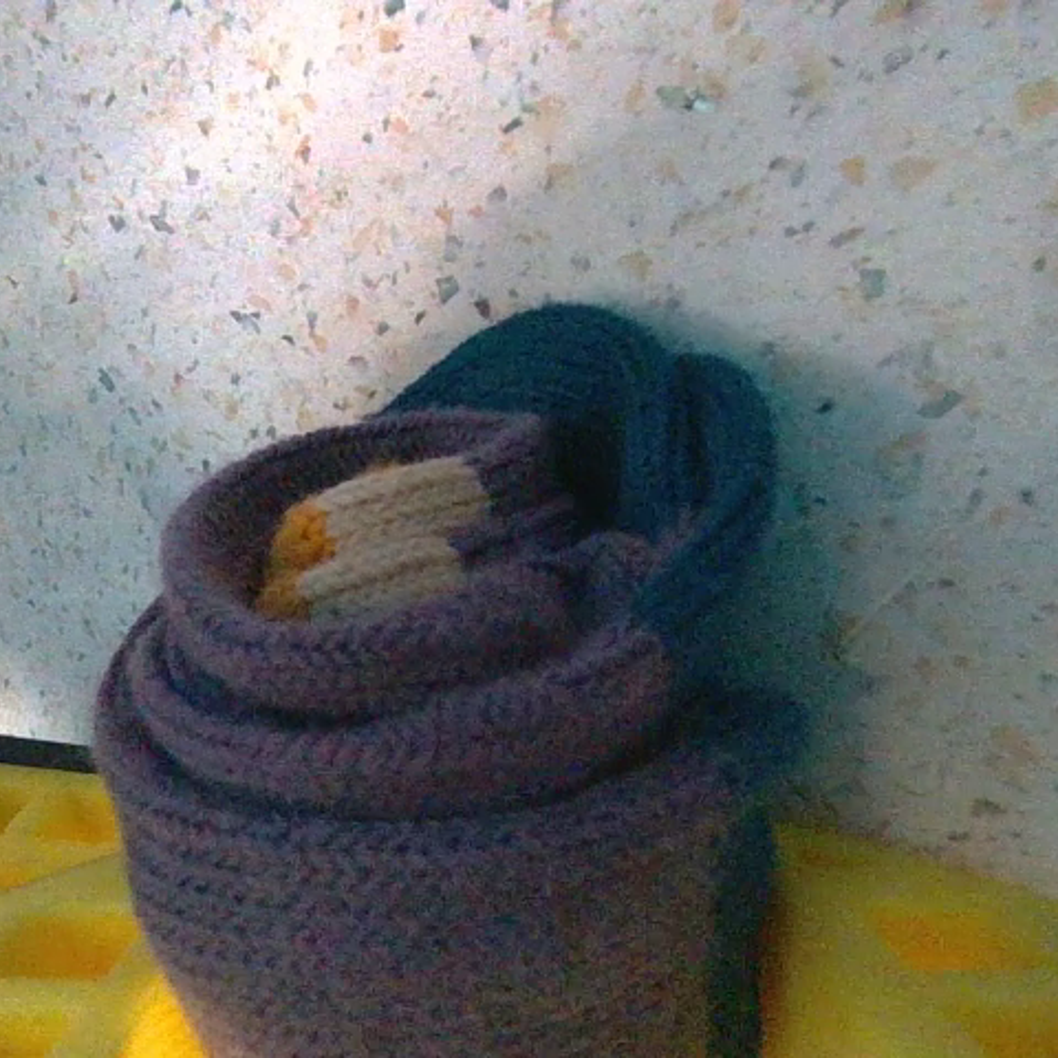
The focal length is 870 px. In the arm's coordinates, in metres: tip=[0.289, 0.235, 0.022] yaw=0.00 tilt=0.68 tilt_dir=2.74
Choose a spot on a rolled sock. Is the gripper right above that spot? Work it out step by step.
Rolled sock: pixel (422, 772)
Spot straight below the gripper: (574, 801)
Error right in the image: about 0.013 m (as if seen from straight overhead; perspective puts the point's pixel left of the landing spot)
Error up in the image: about 0.025 m
Image right, in the arm's axes = (cos(yaw), sin(yaw)) = (cos(0.00), sin(0.00)) = (1.000, 0.000)
Image up, in the arm's axes = (-sin(yaw), cos(yaw)) = (0.000, 1.000)
Move = error right * image right + error up * image up = 0.013 * (1.000, 0.000) + 0.025 * (0.000, 1.000) = (0.013, 0.025) m
Goal = tip + move = (0.289, 0.235) + (0.013, 0.025) = (0.302, 0.260) m
Length of the move = sqrt(0.013^2 + 0.025^2) = 0.028 m
Lined up (within 0.02 m)? 0.028 >= 0.02, so no
